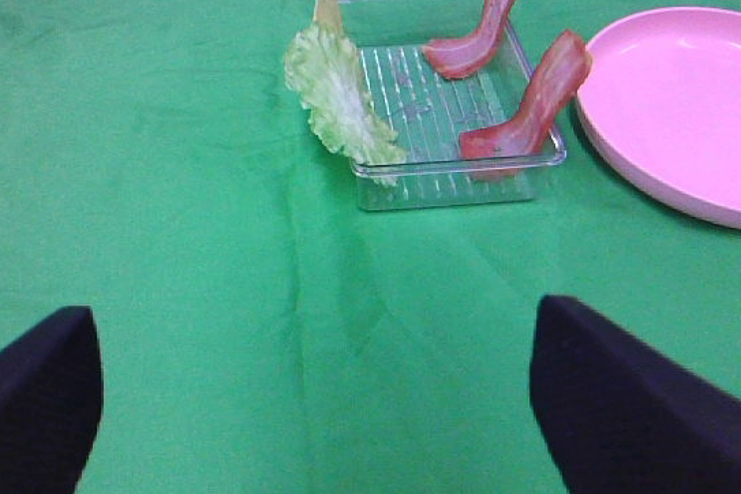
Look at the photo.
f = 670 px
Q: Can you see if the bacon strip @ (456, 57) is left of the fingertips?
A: nope
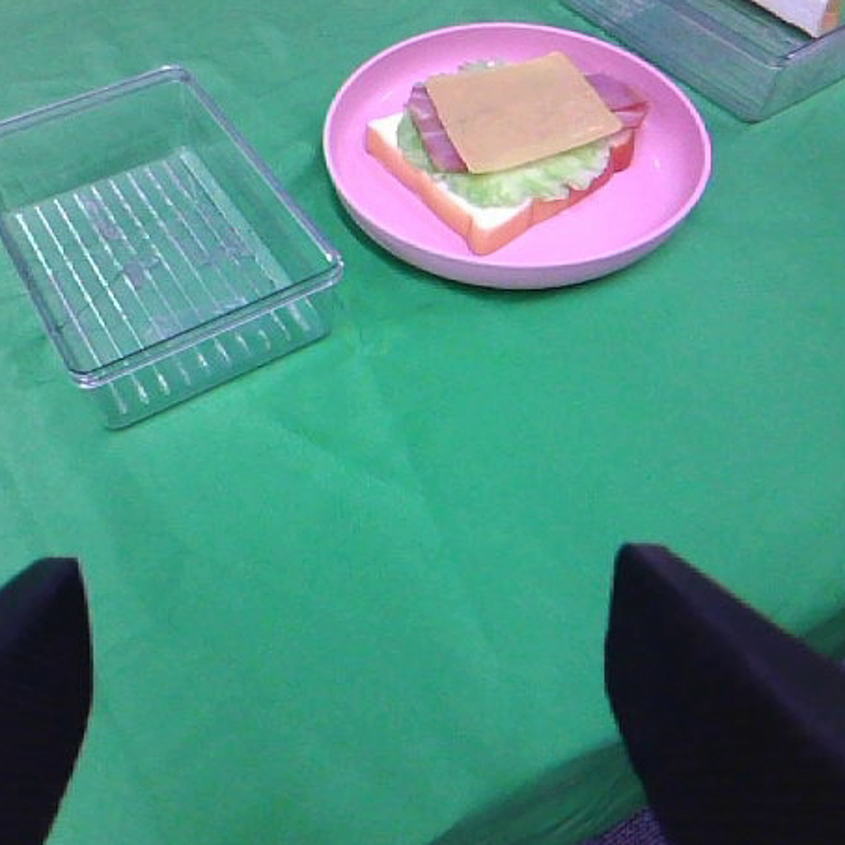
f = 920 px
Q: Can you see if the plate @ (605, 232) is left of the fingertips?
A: nope
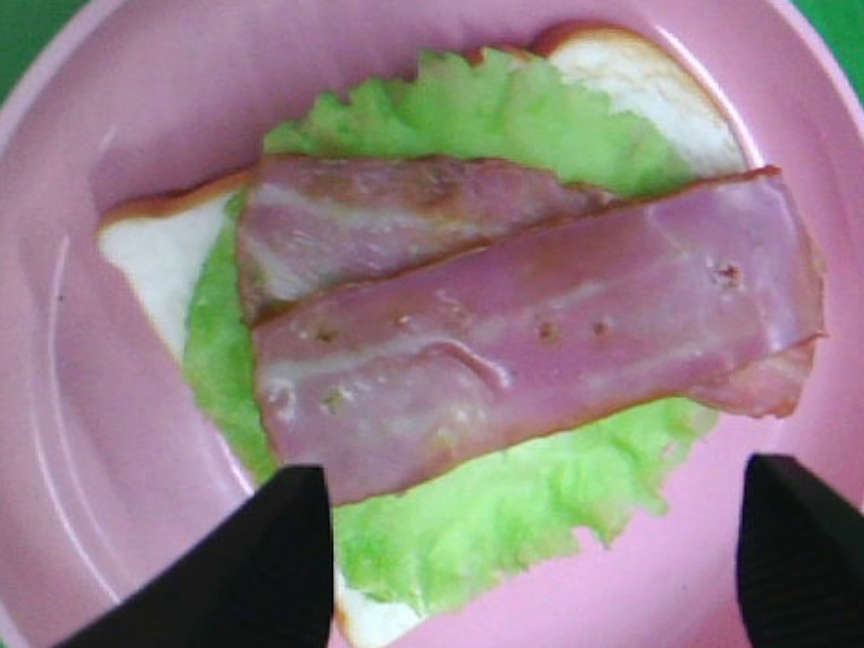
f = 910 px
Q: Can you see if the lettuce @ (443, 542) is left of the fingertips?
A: yep
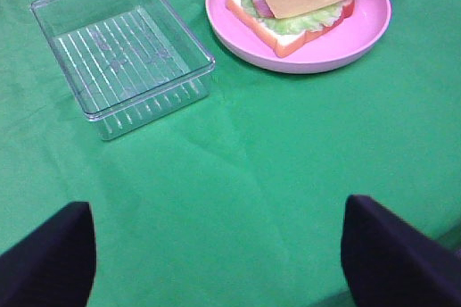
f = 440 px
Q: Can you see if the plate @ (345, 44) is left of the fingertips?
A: nope
